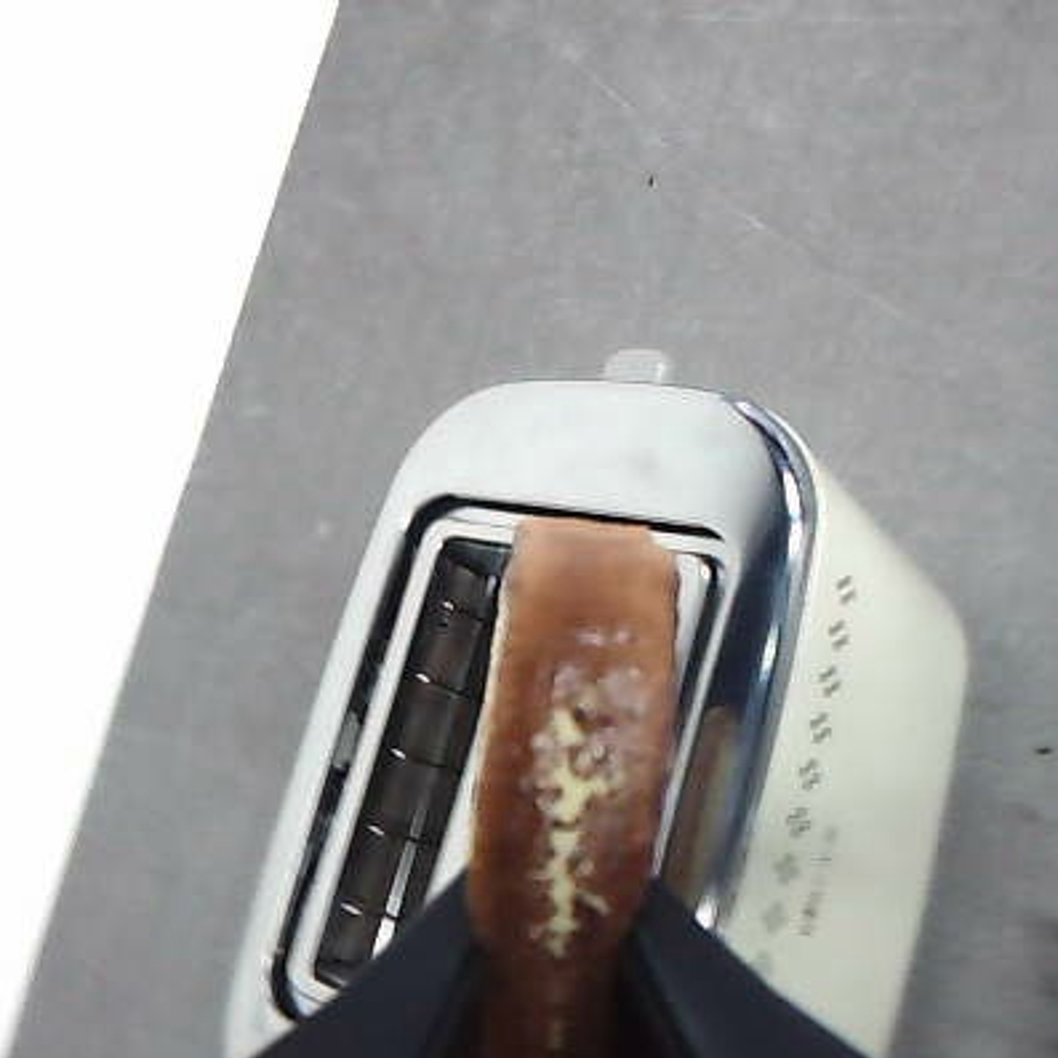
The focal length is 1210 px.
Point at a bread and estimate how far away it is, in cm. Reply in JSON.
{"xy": [571, 736], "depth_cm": 10.3}
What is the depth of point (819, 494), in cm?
32.8
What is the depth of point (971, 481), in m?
0.486
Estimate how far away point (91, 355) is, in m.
0.697
